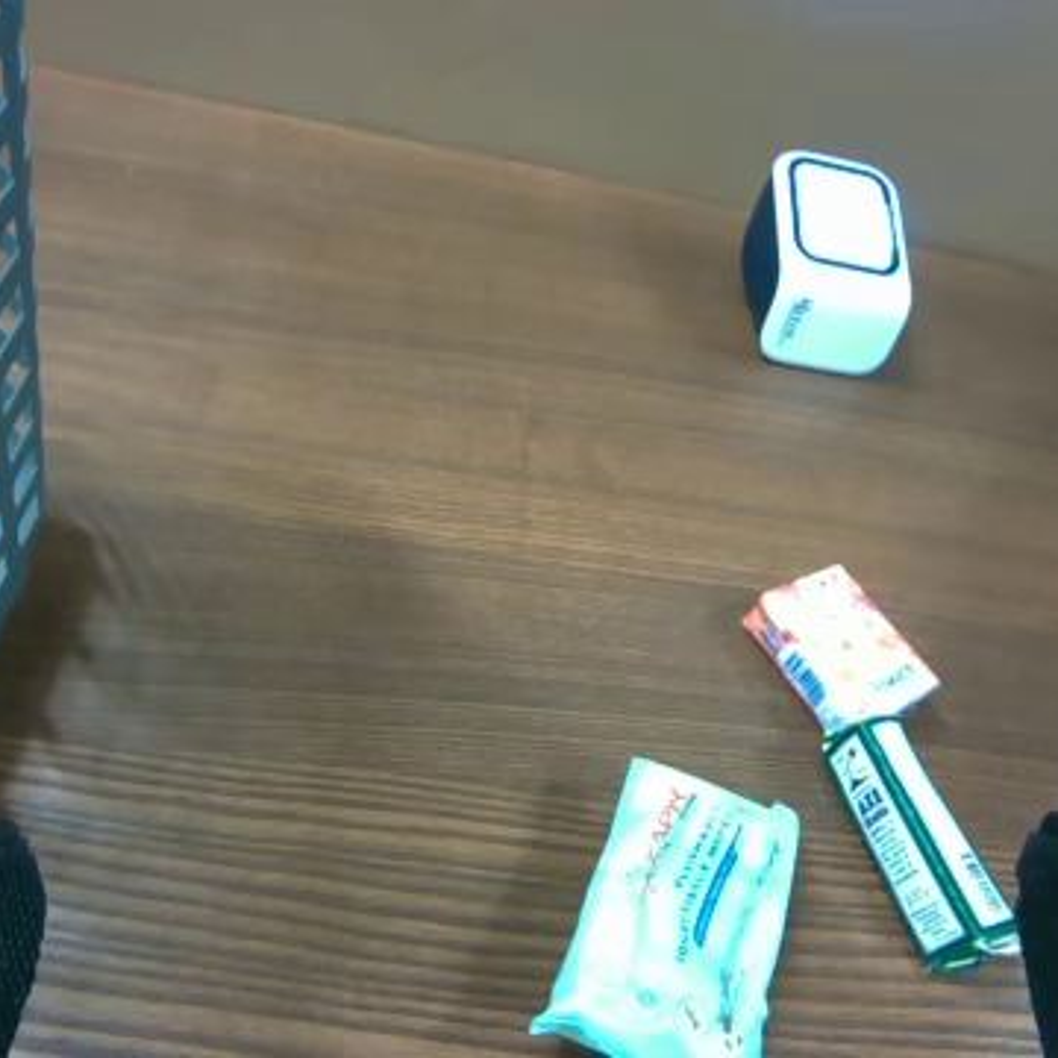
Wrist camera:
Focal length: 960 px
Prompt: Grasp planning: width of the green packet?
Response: 1.4 in.

